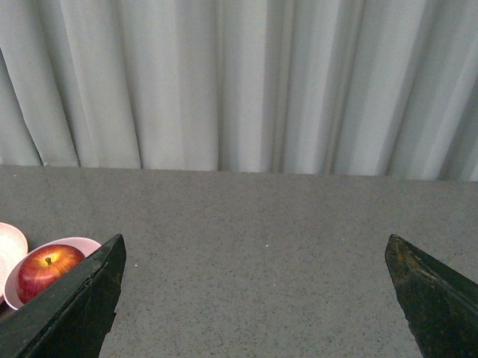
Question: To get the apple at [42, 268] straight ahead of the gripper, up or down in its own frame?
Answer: Down.

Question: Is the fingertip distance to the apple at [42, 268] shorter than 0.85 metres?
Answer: Yes.

